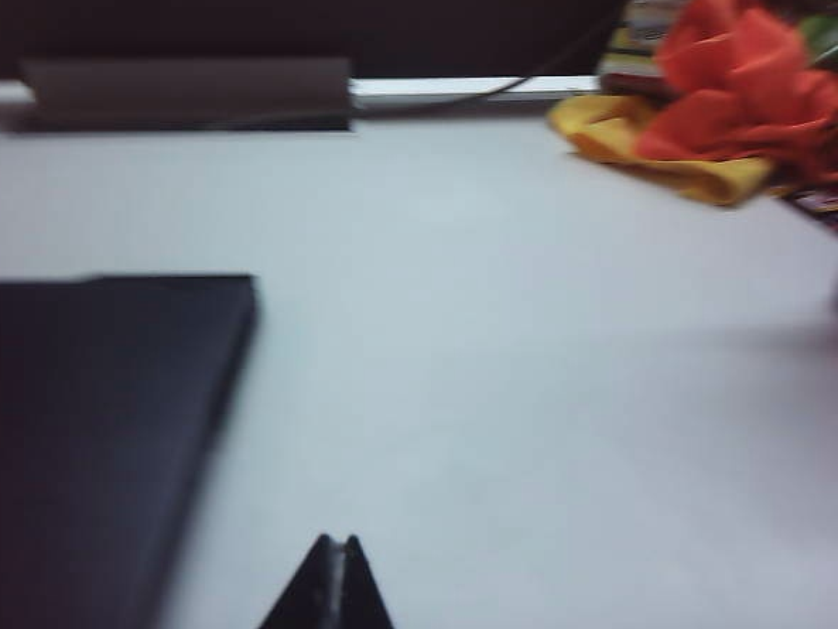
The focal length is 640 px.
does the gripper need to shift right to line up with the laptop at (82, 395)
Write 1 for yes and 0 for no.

0

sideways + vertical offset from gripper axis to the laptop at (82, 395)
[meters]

0.14 m left / 0.12 m down

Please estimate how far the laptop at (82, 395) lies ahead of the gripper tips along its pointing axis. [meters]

Roughly 0.17 m

